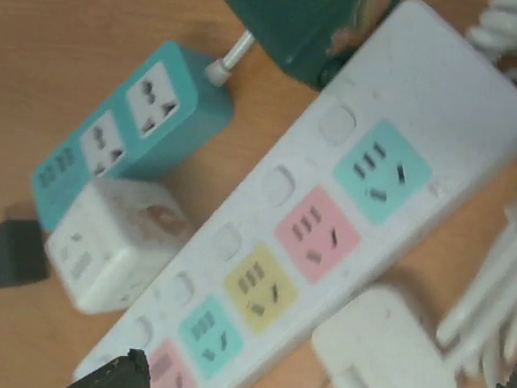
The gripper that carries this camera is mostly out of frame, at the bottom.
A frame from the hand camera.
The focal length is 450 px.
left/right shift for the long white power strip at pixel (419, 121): right 38mm
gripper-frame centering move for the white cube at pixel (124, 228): left 105mm / down 32mm
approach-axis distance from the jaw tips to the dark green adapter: 128mm
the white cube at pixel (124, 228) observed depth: 234mm
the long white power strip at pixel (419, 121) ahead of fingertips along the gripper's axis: 115mm
